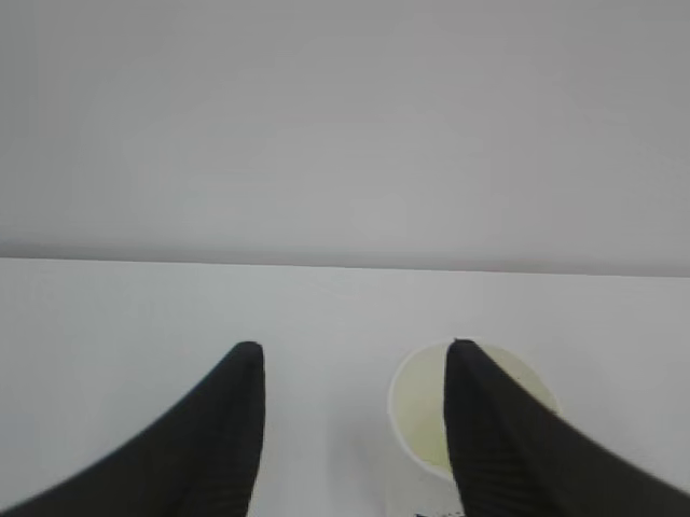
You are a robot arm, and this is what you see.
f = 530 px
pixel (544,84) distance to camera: 0.409 metres
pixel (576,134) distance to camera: 0.439 metres
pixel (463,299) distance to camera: 0.487 metres
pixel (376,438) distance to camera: 0.369 metres
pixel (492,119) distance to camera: 0.428 metres
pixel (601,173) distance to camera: 0.468 metres
